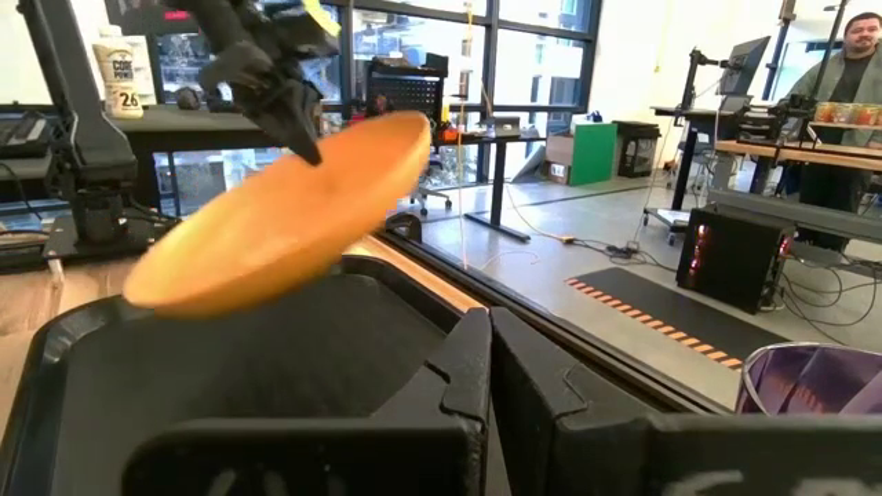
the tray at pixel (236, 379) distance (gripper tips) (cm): 35
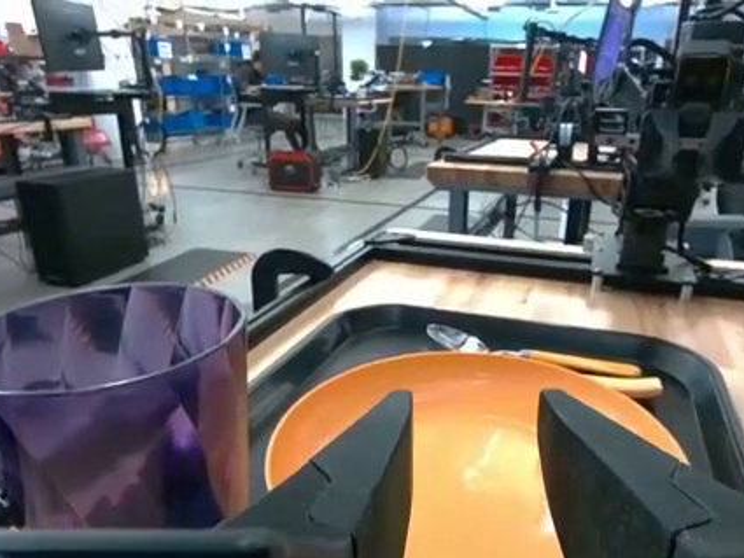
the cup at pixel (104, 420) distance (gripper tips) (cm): 11
